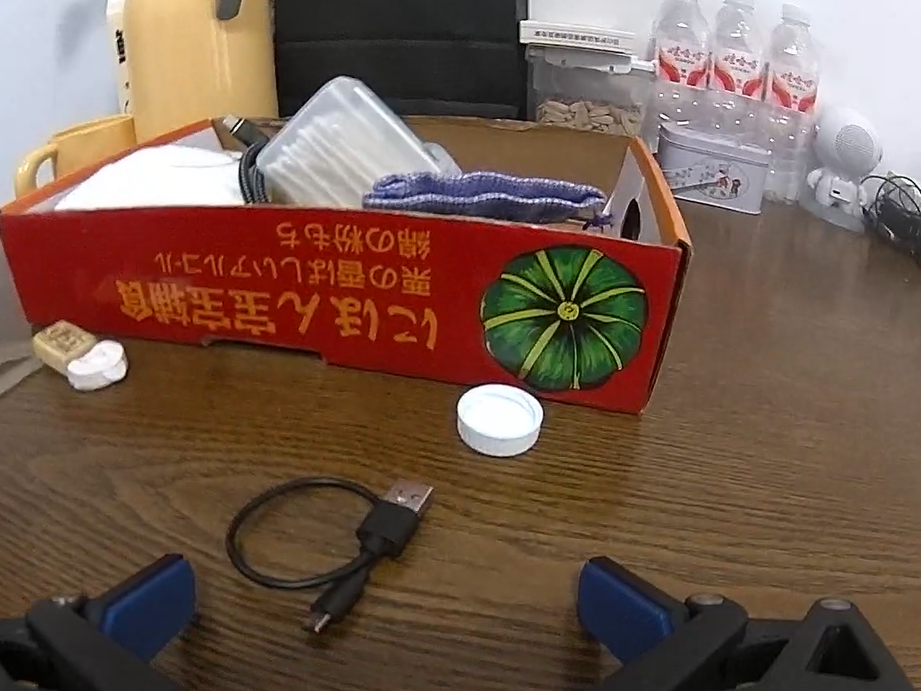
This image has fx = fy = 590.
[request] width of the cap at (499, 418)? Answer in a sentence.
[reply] A grasp on the cap at (499, 418) requires a jaw opening of about 30 millimeters.
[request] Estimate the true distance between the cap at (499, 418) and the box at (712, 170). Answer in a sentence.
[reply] The actual distance between the cap at (499, 418) and the box at (712, 170) is close to 424 millimeters.
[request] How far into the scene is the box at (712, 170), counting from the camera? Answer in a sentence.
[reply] Along the camera's viewing axis, the box at (712, 170) is 449 millimeters out.
